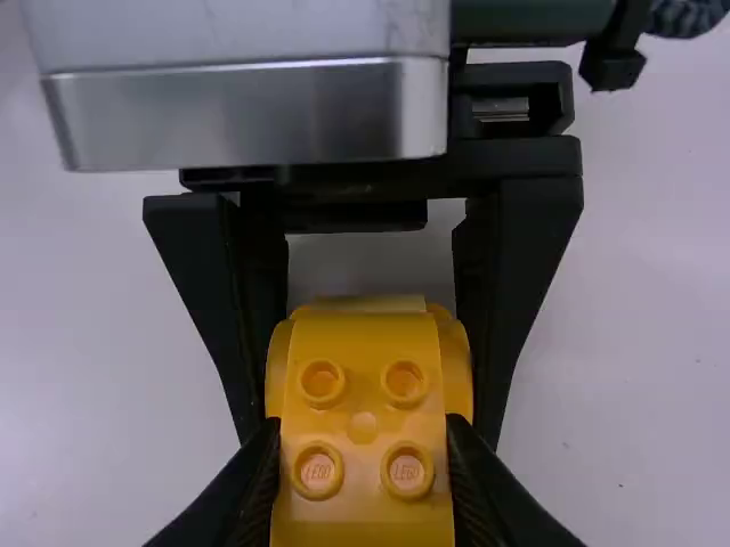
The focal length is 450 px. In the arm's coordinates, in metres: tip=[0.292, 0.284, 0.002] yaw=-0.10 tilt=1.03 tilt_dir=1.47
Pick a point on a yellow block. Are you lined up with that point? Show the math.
Yellow block: pixel (366, 378)
Where the gripper would land if it went straight down: (369, 442)
Offset right in the picture ≈ 0.000 m
Offset up in the picture ≈ 0.010 m
Picture right, in the arm's axes = (cos(yaw), sin(yaw)) = (cos(-0.10), sin(-0.10)) = (0.995, -0.100)
Picture up, in the arm's axes = (-sin(yaw), cos(yaw)) = (0.100, 0.995)
Move = offset right * picture right + offset up * picture up = 0.000 * (0.995, -0.100) + 0.010 * (0.100, 0.995) = (0.001, 0.010) m
Goal = tip + move = (0.292, 0.284) + (0.001, 0.010) = (0.293, 0.294) m
Distance to move = sqrt(0.001^2 + 0.010^2) = 0.010 m
Lined up (within 0.02 m)? 0.010 < 0.02, so yes
